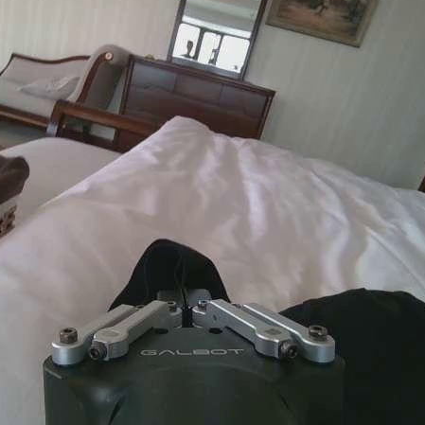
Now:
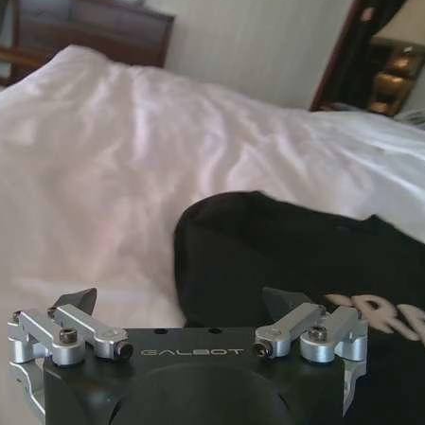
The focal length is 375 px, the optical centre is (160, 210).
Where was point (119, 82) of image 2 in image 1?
[226, 153]
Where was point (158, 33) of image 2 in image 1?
[257, 107]
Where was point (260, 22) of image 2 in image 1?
[365, 98]
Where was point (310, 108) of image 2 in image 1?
[421, 188]
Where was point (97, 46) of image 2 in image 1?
[197, 117]
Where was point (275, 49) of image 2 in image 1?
[381, 126]
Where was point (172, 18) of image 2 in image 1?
[272, 93]
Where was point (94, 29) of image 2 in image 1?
[195, 101]
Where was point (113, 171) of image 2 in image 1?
[233, 251]
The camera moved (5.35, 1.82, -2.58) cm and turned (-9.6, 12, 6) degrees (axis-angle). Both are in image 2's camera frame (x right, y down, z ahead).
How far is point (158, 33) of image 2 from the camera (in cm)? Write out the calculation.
In image 1: (257, 107)
Lens distortion: small
With the camera's turn undone = (257, 107) rotated by (9.6, -12, -6) degrees = (165, 34)
Disparity in x = 165 - 158 = 7 px, too small to triangulate
Depth by eye ~ 282.2 cm
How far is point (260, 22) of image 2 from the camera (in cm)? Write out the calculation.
In image 1: (365, 98)
Lens distortion: small
With the camera's turn undone = (365, 98) rotated by (9.6, -12, -6) degrees = (267, 21)
Disparity in x = 267 - 260 = 7 px, too small to triangulate
Depth by eye ~ 329.7 cm
